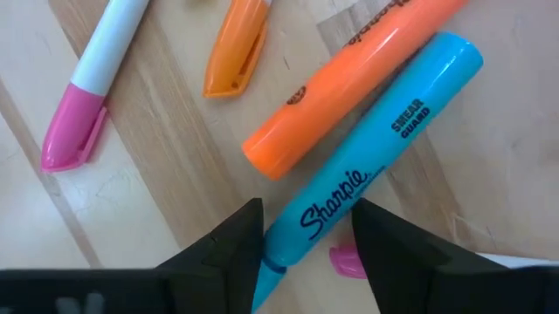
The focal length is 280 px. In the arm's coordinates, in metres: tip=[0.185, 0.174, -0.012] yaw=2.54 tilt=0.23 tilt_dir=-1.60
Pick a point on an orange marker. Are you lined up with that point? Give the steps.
Orange marker: at (408, 21)
Where the gripper would land: (307, 206)
Error right in the picture ~ 0.030 m
Error up in the picture ~ 0.063 m
Picture right, in the arm's axes = (cos(yaw), sin(yaw)) = (cos(2.54), sin(2.54)) = (-0.824, 0.566)
Picture up, in the arm's axes = (-sin(yaw), cos(yaw)) = (-0.566, -0.824)
Move = error right * picture right + error up * picture up = 0.030 * (-0.824, 0.566) + 0.063 * (-0.566, -0.824) = (-0.060, -0.035) m
New position = tip + move = (0.185, 0.174) + (-0.060, -0.035) = (0.125, 0.139) m
Distance to move = sqrt((-0.060)**2 + (-0.035)**2) = 0.069 m
Lined up (within 0.02 m)? 0.069 >= 0.02, so no
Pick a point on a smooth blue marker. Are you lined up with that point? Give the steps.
Smooth blue marker: at (447, 64)
Where the gripper would land: (307, 206)
Error right in the picture ~ 0.041 m
Error up in the picture ~ 0.050 m
Picture right, in the arm's axes = (cos(yaw), sin(yaw)) = (cos(2.54), sin(2.54)) = (-0.824, 0.566)
Picture up, in the arm's axes = (-sin(yaw), cos(yaw)) = (-0.566, -0.824)
Move = error right * picture right + error up * picture up = 0.041 * (-0.824, 0.566) + 0.050 * (-0.566, -0.824) = (-0.062, -0.018) m
New position = tip + move = (0.185, 0.174) + (-0.062, -0.018) = (0.123, 0.156) m
Distance to move = sqrt((-0.062)**2 + (-0.018)**2) = 0.065 m
Lined up (within 0.02 m)? 0.065 >= 0.02, so no
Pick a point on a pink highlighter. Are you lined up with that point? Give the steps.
Pink highlighter: at (76, 123)
Where the gripper would land: (307, 206)
Error right in the picture ~ -0.088 m
Error up in the picture ~ 0.032 m
Picture right, in the arm's axes = (cos(yaw), sin(yaw)) = (cos(2.54), sin(2.54)) = (-0.824, 0.566)
Picture up, in the arm's axes = (-sin(yaw), cos(yaw)) = (-0.566, -0.824)
Move = error right * picture right + error up * picture up = -0.088 * (-0.824, 0.566) + 0.032 * (-0.566, -0.824) = (0.054, -0.076) m
New position = tip + move = (0.185, 0.174) + (0.054, -0.076) = (0.239, 0.098) m
Distance to move = sqrt(0.054**2 + (-0.076)**2) = 0.093 m
Lined up (within 0.02 m)? 0.093 >= 0.02, so no
